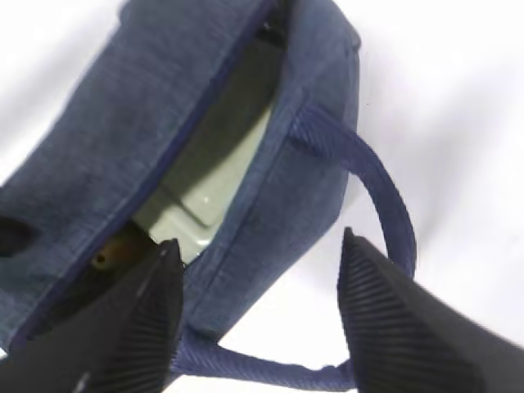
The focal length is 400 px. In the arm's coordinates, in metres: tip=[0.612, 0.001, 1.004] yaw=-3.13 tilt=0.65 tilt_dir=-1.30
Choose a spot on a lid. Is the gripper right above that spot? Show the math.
Lid: at (217, 184)
Where the gripper would land: (305, 264)
Error right in the picture ≈ -0.042 m
Error up in the picture ≈ 0.045 m
Picture right, in the arm's axes = (cos(yaw), sin(yaw)) = (cos(-3.13), sin(-3.13)) = (-1.000, -0.012)
Picture up, in the arm's axes = (-sin(yaw), cos(yaw)) = (0.012, -1.000)
Move = error right × picture right + error up × picture up = -0.042 × (-1.000, -0.012) + 0.045 × (0.012, -1.000) = (0.043, -0.044) m
Target = tip + move = (0.612, 0.001) + (0.043, -0.044) = (0.655, -0.043) m
Distance to move = √(0.043² + (-0.044)²) = 0.062 m
Lined up (within 0.02 m)? 0.062 ≥ 0.02, so no
